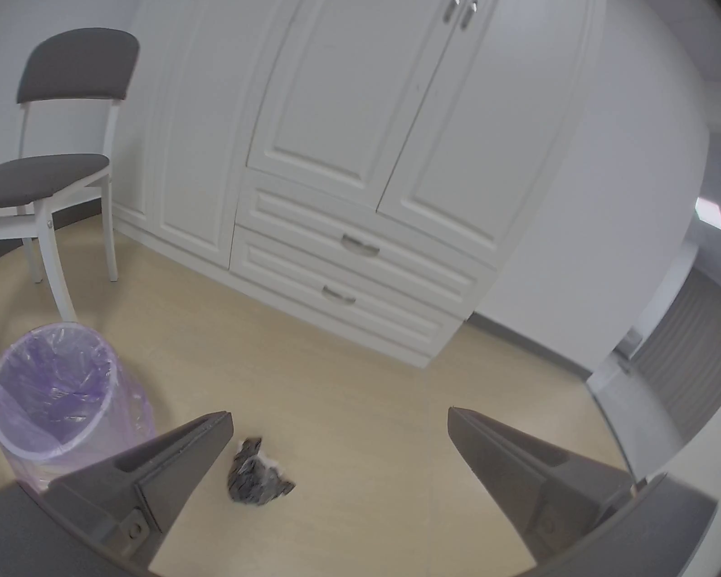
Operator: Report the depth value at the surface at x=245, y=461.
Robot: 270 millimeters.
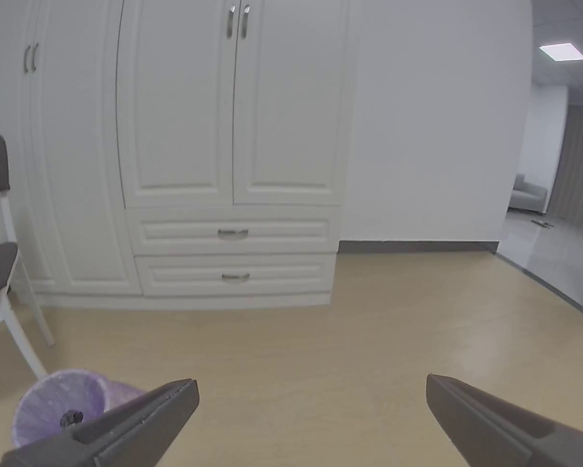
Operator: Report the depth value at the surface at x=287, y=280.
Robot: 1000 millimeters.
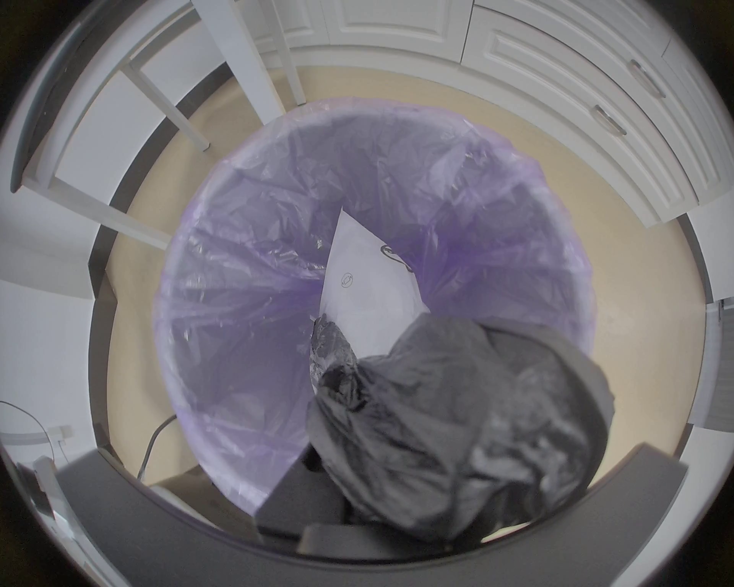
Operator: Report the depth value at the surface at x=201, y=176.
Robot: 397 millimeters.
